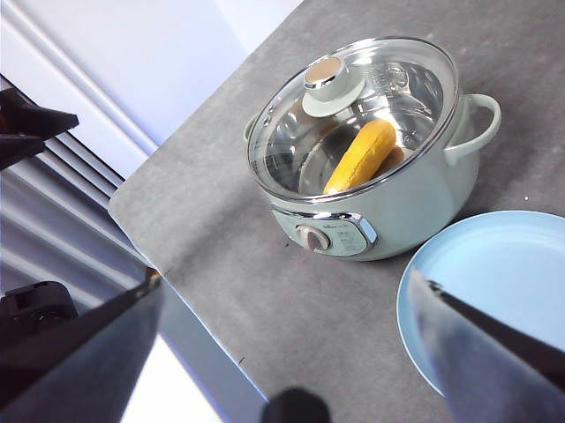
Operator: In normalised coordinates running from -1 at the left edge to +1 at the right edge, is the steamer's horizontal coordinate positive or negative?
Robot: positive
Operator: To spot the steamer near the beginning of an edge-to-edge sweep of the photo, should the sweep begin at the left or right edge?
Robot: right
